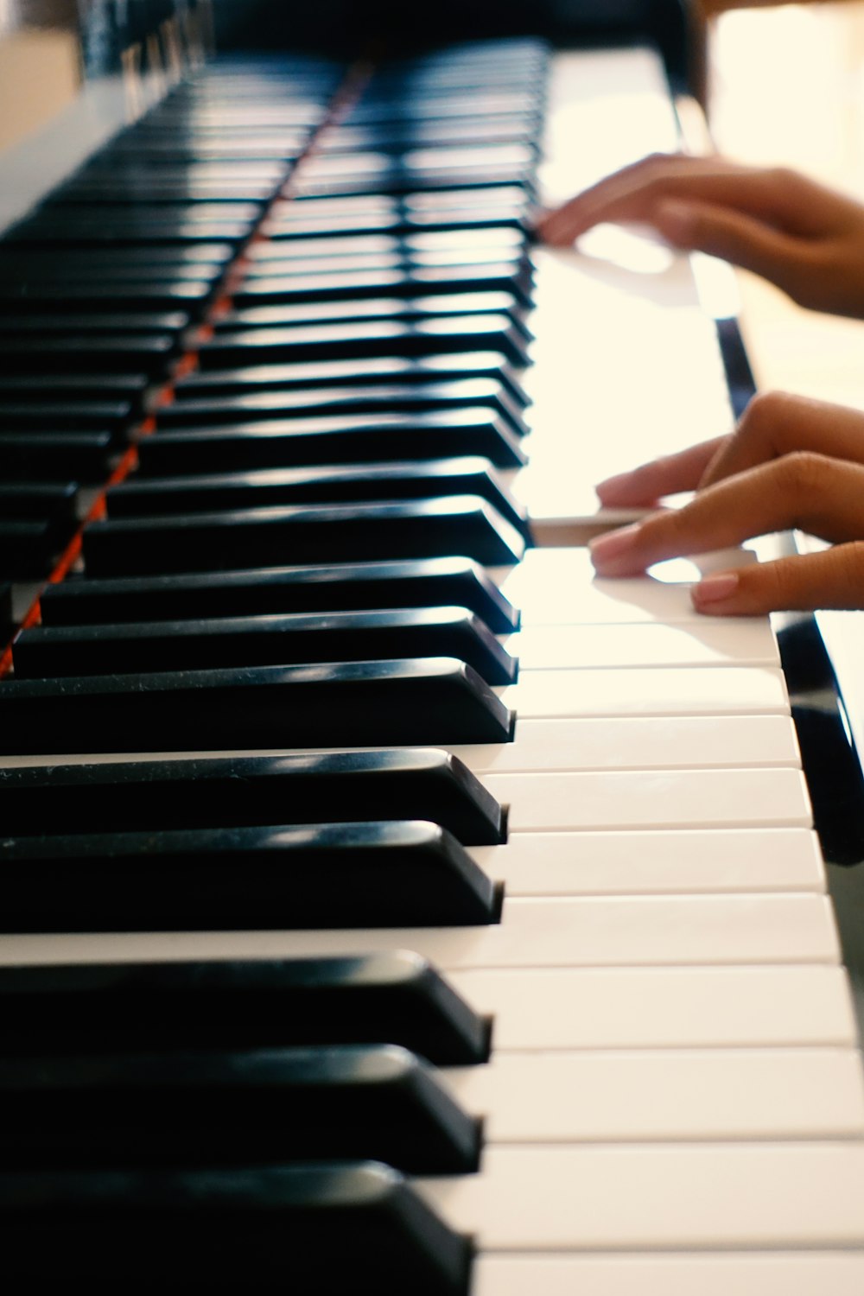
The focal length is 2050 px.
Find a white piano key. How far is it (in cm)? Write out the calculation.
Pixel: (656, 862)
Edges: (477, 862), (822, 862)
Size in pixels = 822 - 477 = 345 px
Actual size ≈ 5.4 cm
Distance from the camera = focal length × actual size / size in pixels = 2050 × 5.4 / 345 = 32.1 cm
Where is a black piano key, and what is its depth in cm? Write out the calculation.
Pixel: (261, 643)
Edges: (15, 647), (493, 639)
Size in pixels = √((493 - 15)² + (647 - 639)²) = 478 px
Actual size ≈ 8.6 cm
Distance from the camera = focal length × actual size / size in pixels = 2050 × 8.6 / 478 = 36.9 cm
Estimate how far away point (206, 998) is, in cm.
29.4
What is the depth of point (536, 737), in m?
0.35
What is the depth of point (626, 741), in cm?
35.0
